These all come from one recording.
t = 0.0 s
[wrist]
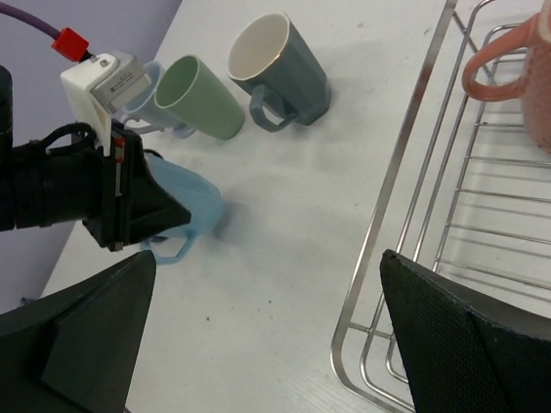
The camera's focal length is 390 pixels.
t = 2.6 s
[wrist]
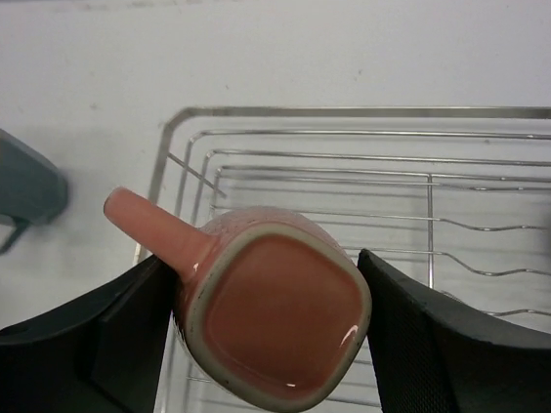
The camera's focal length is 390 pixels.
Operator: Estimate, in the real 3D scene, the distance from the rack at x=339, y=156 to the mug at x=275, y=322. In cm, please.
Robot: 28.0
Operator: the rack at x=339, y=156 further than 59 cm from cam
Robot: no
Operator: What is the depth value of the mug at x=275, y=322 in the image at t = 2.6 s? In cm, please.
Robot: 11.8
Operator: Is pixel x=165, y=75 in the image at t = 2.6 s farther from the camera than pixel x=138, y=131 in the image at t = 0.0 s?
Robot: no
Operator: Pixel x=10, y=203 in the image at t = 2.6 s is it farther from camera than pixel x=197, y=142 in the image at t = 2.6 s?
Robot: no
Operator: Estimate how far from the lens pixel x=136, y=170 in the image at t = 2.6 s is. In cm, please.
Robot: 40.7
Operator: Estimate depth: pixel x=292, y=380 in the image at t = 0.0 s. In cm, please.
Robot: 35.6
